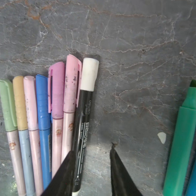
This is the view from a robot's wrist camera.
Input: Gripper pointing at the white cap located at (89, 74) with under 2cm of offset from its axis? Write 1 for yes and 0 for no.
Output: 0
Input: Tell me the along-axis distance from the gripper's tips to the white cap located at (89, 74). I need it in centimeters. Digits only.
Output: 4.8
